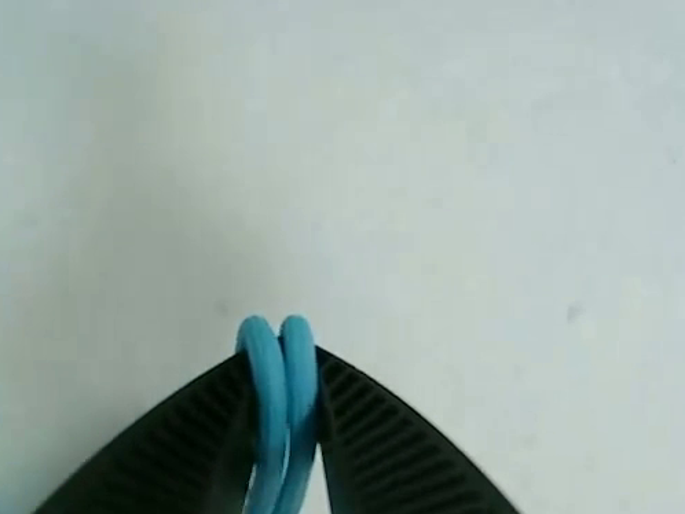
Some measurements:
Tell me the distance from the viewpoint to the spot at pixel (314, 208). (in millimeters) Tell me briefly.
The depth is 234 mm.

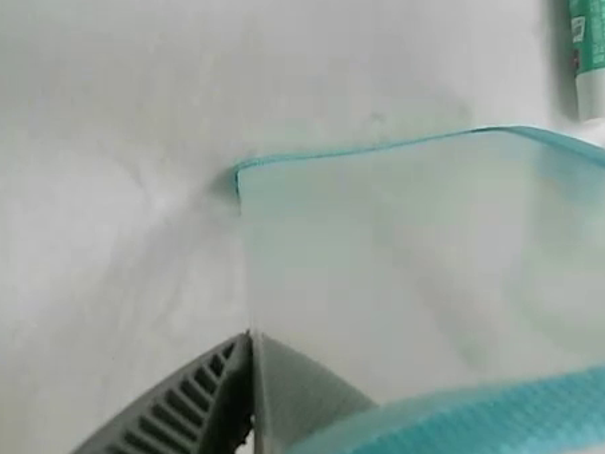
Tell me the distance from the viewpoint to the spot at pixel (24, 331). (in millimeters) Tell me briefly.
The depth is 265 mm.

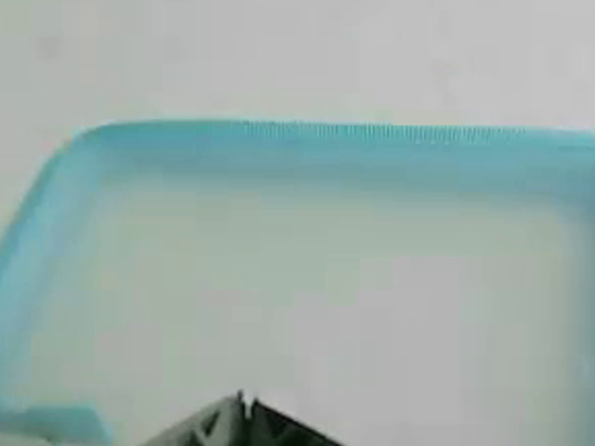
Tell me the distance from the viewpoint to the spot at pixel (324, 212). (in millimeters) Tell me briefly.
The depth is 328 mm.

